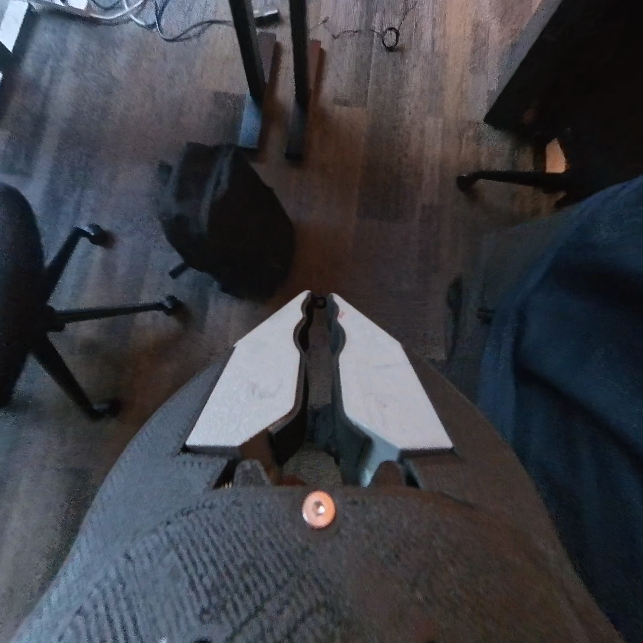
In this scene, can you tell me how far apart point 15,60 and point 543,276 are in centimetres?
198.6

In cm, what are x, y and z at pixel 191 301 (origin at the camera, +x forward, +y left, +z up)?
(98.5, 47.6, 7.4)

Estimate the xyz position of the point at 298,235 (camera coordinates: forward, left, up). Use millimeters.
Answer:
(1036, 89, 328)

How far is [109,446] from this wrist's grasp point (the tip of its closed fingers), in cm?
111.6

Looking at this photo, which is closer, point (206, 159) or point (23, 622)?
point (206, 159)

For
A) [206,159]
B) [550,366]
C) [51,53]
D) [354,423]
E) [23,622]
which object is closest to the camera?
[354,423]

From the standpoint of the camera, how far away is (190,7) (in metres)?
1.181

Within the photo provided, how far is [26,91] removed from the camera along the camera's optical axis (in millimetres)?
1092

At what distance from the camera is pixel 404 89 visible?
1.150 meters

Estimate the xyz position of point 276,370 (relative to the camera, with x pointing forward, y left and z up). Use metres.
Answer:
(0.085, 0.014, -0.016)

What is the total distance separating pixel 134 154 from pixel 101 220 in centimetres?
29.5

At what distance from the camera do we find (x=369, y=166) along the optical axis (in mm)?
1091

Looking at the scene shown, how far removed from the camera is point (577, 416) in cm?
16.4

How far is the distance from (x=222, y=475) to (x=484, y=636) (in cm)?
5.0

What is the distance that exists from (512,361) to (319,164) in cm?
112.5

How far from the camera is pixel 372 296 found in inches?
39.63

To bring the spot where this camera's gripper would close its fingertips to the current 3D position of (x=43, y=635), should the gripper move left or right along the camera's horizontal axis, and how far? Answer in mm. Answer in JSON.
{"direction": "left", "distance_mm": 40}

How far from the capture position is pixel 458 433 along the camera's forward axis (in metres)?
0.067

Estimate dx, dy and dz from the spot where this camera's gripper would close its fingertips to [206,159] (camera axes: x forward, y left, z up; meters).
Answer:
(0.486, 0.273, 0.368)

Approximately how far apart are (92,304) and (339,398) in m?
1.225

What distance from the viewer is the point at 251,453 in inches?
2.52

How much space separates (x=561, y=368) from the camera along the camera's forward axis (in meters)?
0.166

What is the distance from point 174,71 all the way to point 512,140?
144.3 centimetres

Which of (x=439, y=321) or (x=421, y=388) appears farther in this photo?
(x=439, y=321)

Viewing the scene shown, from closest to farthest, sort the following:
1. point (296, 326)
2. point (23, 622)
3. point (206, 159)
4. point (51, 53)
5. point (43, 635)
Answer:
point (43, 635)
point (296, 326)
point (206, 159)
point (23, 622)
point (51, 53)

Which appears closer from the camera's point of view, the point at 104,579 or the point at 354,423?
the point at 104,579

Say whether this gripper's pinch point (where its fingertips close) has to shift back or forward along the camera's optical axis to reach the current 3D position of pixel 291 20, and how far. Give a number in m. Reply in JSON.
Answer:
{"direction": "forward", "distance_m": 0.680}
